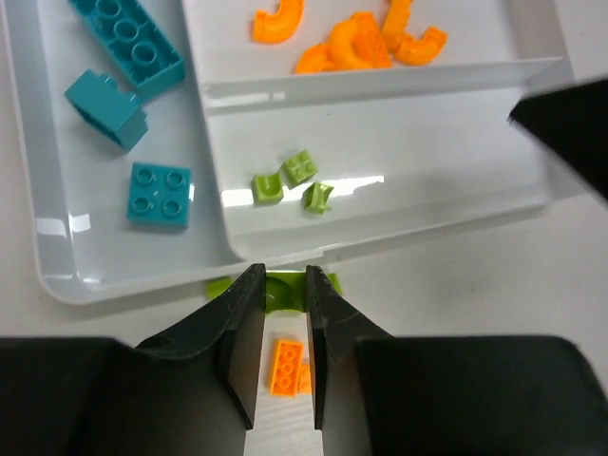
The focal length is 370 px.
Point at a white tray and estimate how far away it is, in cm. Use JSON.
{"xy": [446, 142], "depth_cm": 27.2}
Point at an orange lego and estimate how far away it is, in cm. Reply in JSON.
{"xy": [277, 28], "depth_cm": 24.1}
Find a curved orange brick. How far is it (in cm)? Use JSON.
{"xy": [414, 52], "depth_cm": 26.4}
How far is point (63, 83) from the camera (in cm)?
21.5
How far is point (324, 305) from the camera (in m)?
0.099
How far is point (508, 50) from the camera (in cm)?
29.6
